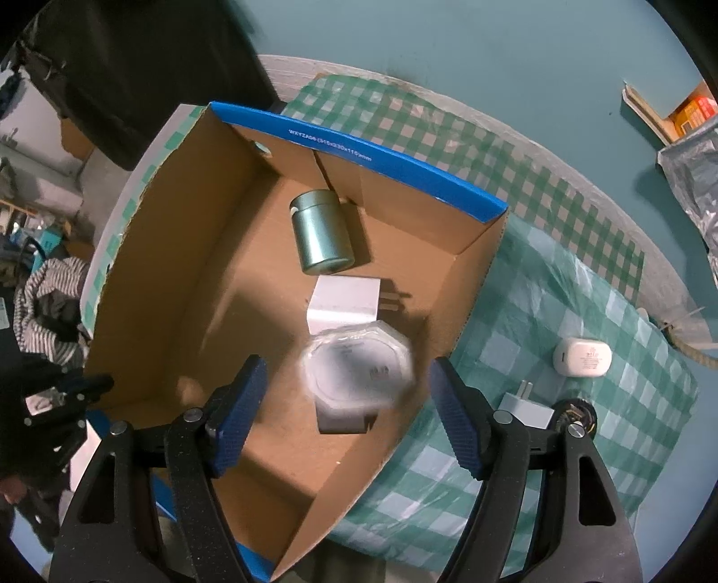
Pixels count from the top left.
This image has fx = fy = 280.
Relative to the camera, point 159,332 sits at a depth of 9 in.
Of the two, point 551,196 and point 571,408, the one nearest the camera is point 571,408.
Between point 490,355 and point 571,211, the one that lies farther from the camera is point 571,211.
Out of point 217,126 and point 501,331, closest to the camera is point 217,126.
